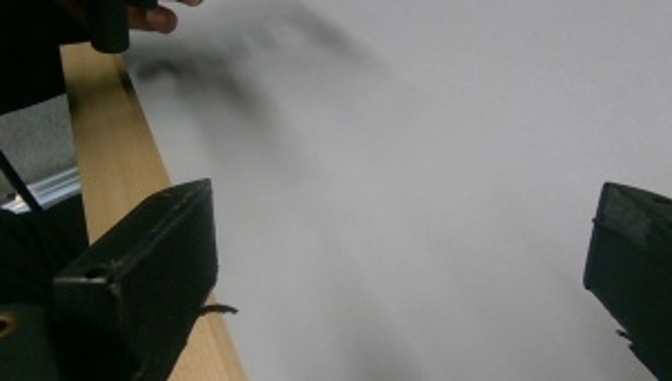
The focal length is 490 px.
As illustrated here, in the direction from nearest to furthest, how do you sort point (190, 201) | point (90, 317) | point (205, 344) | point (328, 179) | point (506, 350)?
point (90, 317), point (190, 201), point (506, 350), point (205, 344), point (328, 179)

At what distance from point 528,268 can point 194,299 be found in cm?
15.5

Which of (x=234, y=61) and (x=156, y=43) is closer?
(x=234, y=61)

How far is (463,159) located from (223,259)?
130 mm

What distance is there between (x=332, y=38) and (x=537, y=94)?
0.502 ft

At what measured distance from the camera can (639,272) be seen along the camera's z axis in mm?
80

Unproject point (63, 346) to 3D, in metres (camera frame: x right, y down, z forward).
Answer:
(-0.035, 0.020, 0.063)

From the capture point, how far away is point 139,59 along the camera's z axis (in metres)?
0.386

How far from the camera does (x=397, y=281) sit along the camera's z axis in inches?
8.17

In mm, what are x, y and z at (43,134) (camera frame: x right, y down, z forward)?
(-890, -170, 1497)

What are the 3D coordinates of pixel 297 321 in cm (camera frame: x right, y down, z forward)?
(-1.6, 5.5, 20.4)

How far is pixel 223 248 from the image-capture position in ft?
0.786

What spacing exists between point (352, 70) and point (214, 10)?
17.1 cm

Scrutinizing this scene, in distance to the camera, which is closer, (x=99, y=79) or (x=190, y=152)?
(x=190, y=152)

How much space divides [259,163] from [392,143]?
0.076m

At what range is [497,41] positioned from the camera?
0.313m

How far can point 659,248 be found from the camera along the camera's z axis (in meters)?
0.075

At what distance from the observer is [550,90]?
27.1 cm

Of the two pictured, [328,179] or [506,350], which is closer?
[506,350]

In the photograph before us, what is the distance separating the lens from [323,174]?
0.260 m

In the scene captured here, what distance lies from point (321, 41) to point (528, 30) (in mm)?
144

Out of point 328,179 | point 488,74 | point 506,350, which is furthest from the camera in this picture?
point 488,74

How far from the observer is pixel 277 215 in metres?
0.247
